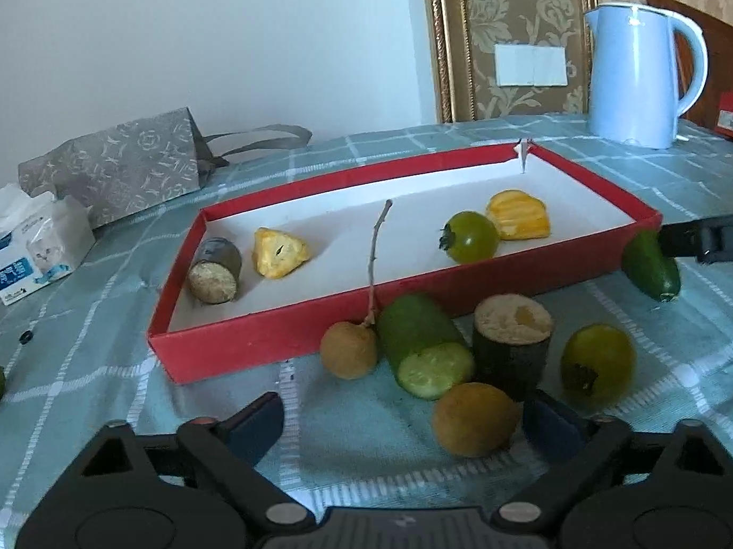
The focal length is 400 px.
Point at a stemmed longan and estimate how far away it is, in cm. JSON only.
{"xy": [349, 349], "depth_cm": 17.2}
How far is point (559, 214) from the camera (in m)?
0.302
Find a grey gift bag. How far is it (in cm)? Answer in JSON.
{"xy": [116, 168], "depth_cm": 40.3}
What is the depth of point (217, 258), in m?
0.230
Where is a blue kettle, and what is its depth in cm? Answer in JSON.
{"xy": [639, 72], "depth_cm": 45.1}
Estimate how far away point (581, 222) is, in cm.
28.9
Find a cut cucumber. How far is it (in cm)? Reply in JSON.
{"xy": [423, 352], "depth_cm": 15.8}
